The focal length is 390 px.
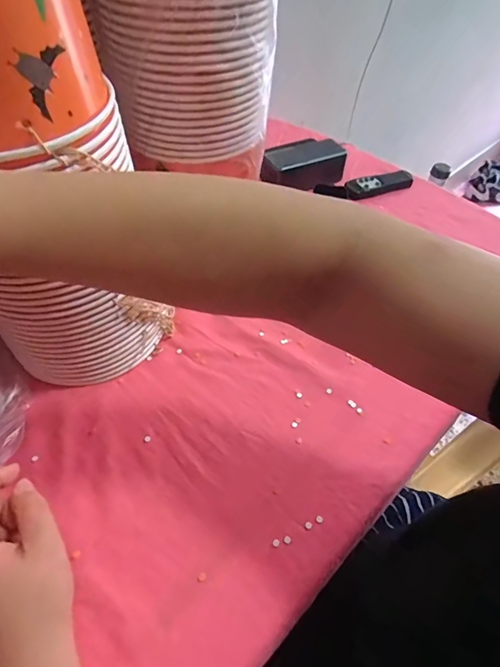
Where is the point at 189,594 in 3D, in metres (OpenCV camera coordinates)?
(-0.045, 0.195, 0.296)

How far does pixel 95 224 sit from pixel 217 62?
0.26 metres

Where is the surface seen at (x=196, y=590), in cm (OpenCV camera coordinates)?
(-4.1, 19.3, 29.7)

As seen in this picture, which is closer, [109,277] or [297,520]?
[109,277]

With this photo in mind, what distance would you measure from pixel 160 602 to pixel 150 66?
0.45 m

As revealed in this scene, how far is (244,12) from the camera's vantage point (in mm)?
347

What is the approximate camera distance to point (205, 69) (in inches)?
14.58

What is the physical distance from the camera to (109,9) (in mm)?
343

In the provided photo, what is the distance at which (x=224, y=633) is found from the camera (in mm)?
284

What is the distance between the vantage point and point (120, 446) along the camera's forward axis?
1.193 ft

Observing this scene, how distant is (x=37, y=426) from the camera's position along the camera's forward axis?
1.219 ft

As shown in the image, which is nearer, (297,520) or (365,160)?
(297,520)

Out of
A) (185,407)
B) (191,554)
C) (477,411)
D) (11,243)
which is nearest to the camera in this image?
(11,243)

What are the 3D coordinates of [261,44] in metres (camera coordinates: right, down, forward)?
(0.011, -0.284, 0.389)

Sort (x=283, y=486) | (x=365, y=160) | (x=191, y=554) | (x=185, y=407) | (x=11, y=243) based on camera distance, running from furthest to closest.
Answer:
(x=365, y=160), (x=185, y=407), (x=283, y=486), (x=191, y=554), (x=11, y=243)

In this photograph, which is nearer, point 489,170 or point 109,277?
point 109,277

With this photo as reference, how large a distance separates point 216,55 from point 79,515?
41.9 cm

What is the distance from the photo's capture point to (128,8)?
33.5 cm

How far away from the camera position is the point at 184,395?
0.40 m

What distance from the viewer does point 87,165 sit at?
252 mm

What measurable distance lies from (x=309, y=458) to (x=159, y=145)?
1.153 feet

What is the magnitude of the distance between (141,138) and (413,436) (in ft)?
1.34

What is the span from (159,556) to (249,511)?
0.255ft
